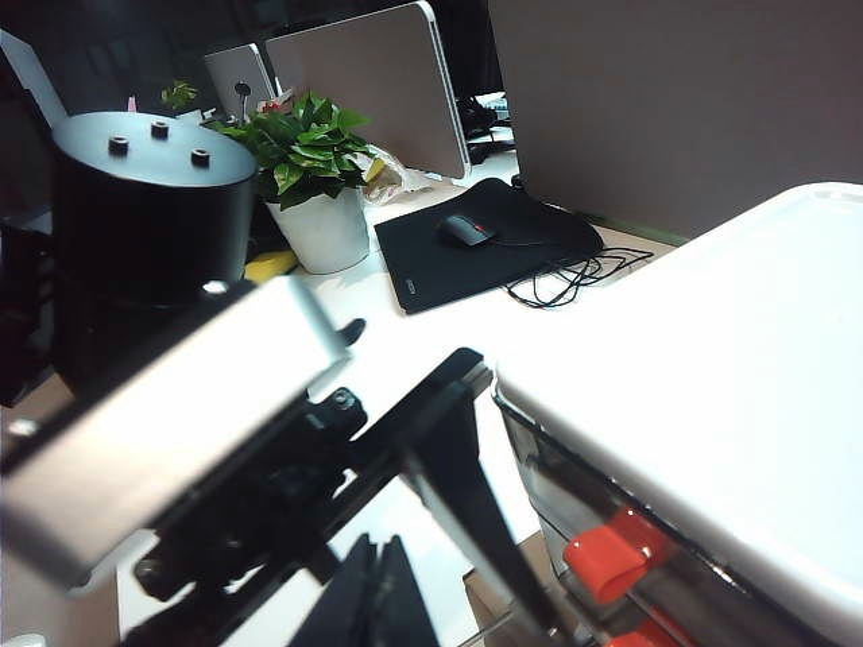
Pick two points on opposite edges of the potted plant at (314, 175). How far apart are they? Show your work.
Physical size: about 17.8 cm
Endpoints: (268, 205), (365, 144)
Size in the image = sqrt((365 - 268)^2 + (205 - 144)^2) = 115 px
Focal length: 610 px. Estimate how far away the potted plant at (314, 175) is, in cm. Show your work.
Depth = focal length * physical size / size in the image = 610 * 17.8 / 115 = 94.4 cm
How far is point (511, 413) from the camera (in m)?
0.19
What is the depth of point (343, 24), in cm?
137.5
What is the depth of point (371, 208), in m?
1.28
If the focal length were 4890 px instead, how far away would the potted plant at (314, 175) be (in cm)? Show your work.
Depth = focal length * physical size / size in the image = 4890 * 17.8 / 115 = 756.9 cm
